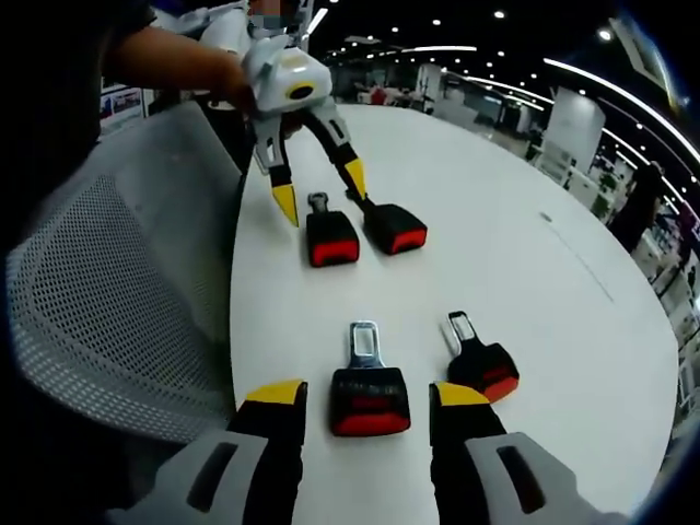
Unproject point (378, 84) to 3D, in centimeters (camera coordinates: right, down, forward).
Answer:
(54.3, -453.7, 432.1)

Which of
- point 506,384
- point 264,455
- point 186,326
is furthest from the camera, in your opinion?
point 186,326

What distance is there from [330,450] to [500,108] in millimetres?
6176

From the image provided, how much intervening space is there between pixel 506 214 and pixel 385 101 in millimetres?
5195

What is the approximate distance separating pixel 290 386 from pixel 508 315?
0.767ft

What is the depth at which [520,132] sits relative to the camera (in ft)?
11.798

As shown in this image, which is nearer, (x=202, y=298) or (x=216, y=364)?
(x=216, y=364)

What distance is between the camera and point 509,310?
0.722 ft

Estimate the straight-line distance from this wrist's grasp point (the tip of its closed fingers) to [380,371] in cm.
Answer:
2.8

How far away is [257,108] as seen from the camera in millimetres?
175

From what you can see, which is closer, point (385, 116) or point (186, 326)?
point (186, 326)

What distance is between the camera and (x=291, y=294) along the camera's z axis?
0.215 m

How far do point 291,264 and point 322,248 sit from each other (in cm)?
4.2

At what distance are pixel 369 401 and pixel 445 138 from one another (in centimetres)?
98.7

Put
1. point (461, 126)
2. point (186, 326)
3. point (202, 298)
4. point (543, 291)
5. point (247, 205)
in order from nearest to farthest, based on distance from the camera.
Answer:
point (186, 326) → point (202, 298) → point (543, 291) → point (247, 205) → point (461, 126)

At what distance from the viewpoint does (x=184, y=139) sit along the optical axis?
217 millimetres

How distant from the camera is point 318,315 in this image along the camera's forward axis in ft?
0.664

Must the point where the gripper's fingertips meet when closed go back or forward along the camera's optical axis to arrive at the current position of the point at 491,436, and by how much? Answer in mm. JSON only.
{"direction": "back", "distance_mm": 71}

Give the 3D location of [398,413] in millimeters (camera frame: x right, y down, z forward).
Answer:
(27, 92, 127)

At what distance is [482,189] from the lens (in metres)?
0.445

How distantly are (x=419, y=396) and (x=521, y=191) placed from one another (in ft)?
2.025

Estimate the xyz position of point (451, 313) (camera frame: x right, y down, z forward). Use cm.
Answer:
(8.7, 4.0, 20.0)

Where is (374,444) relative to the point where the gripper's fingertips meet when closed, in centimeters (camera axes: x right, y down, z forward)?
(0.9, 6.1, 0.4)

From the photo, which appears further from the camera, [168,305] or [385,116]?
[385,116]

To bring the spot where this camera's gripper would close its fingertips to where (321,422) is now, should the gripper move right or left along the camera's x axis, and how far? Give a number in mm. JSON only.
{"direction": "left", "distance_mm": 30}

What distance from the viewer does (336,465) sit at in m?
0.117

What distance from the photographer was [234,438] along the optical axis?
5.2 cm
